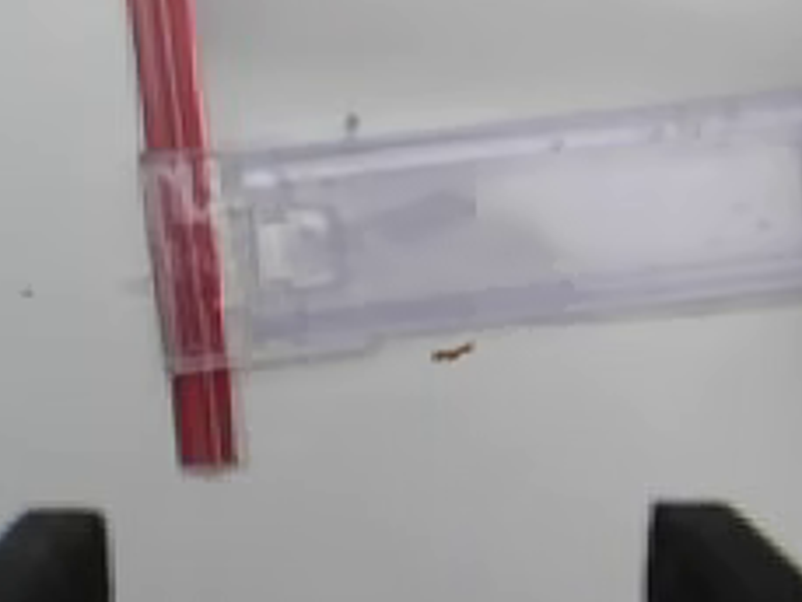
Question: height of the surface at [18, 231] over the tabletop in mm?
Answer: 0 millimetres

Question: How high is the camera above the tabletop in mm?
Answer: 297 millimetres

